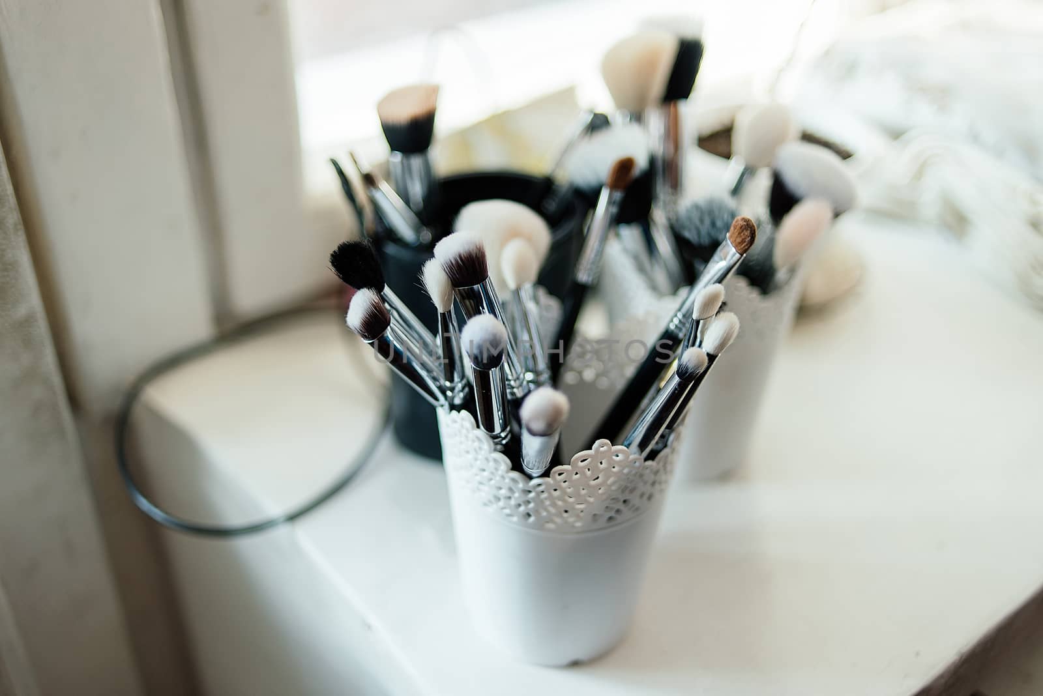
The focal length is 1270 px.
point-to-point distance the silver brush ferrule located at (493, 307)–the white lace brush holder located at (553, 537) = 4.3 in
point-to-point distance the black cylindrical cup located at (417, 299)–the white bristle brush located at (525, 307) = 3.9 in
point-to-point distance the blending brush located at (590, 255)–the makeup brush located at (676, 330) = 2.5 in
